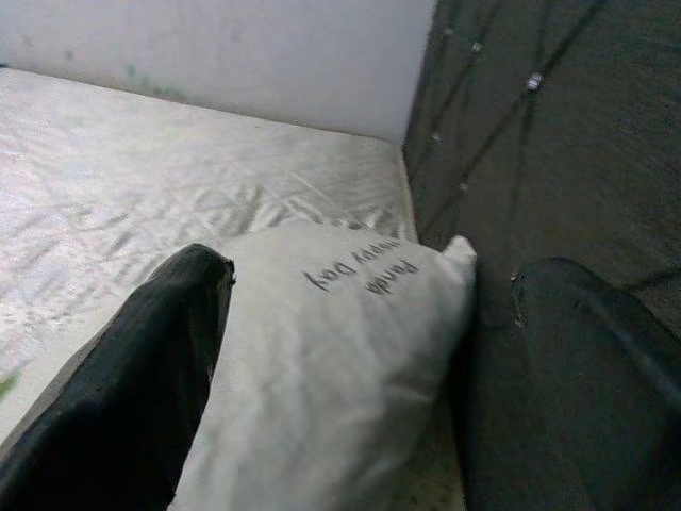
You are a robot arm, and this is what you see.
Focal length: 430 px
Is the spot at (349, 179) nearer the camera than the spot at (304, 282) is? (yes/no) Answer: no
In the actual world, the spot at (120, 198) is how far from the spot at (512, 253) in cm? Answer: 68.9 centimetres
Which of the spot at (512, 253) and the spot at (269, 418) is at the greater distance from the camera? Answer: the spot at (512, 253)
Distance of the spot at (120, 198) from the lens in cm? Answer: 80.0 centimetres
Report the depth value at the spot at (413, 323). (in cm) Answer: 40.8 centimetres
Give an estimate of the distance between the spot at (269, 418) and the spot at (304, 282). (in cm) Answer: 14.6 centimetres
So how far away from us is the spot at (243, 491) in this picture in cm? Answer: 25.3 centimetres
